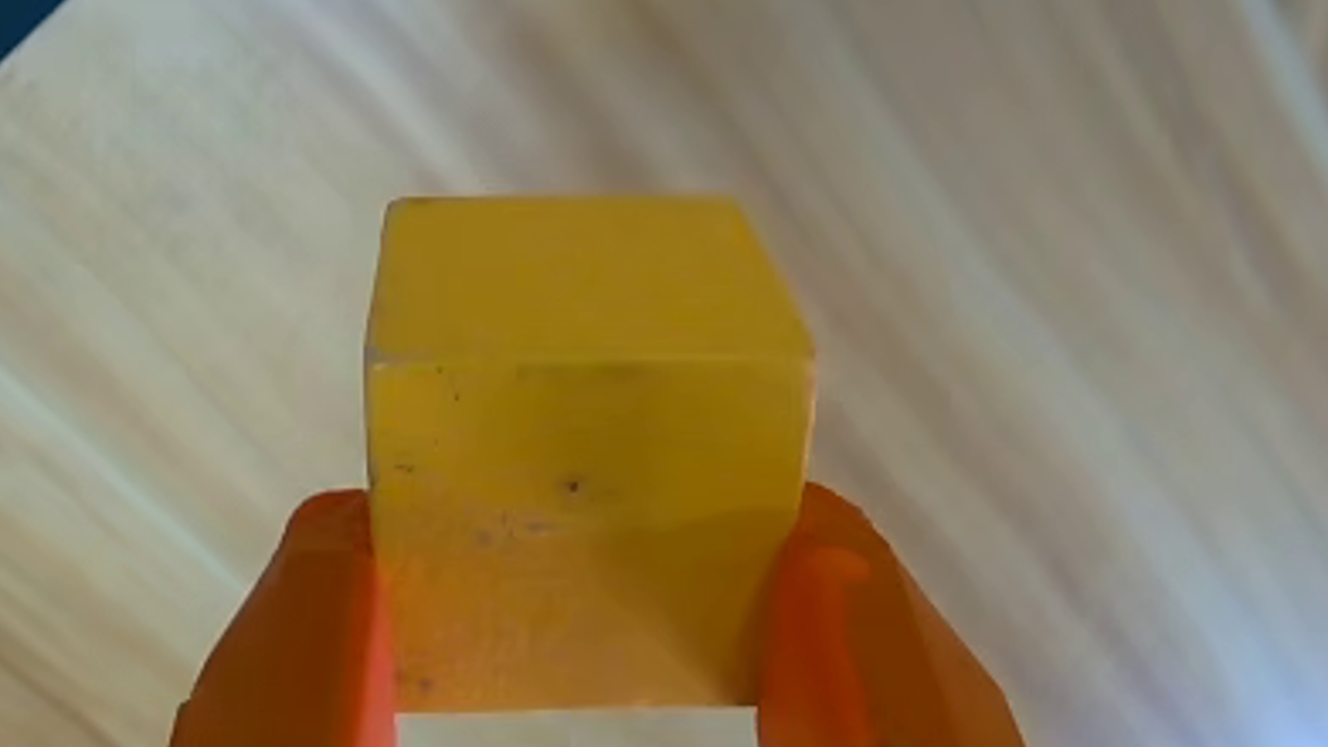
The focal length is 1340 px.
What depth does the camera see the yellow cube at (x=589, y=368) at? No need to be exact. 12 cm
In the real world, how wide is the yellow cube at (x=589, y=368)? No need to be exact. 4 cm
